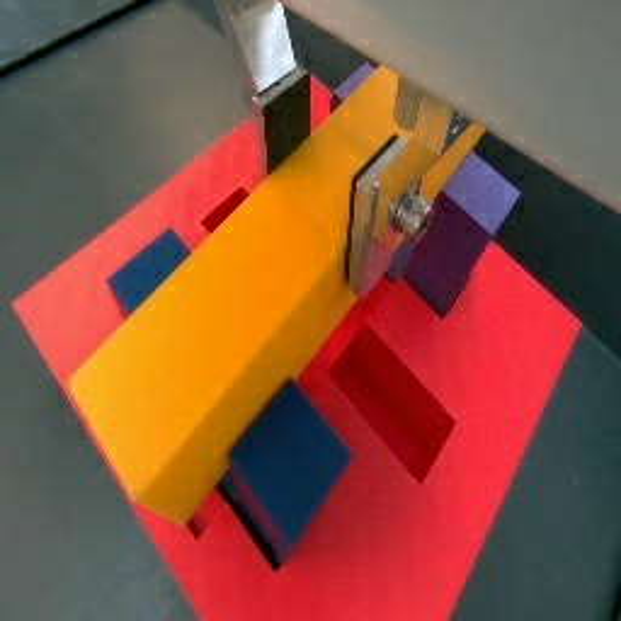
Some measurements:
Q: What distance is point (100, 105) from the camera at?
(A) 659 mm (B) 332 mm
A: B
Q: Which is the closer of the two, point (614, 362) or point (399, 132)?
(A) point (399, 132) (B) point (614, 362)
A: A
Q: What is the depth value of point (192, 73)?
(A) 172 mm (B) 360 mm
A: B
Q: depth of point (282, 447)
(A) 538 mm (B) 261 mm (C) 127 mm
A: C
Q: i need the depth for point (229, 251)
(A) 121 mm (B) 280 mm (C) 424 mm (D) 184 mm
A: A
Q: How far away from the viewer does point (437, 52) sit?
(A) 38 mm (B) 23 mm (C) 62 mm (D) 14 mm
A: C
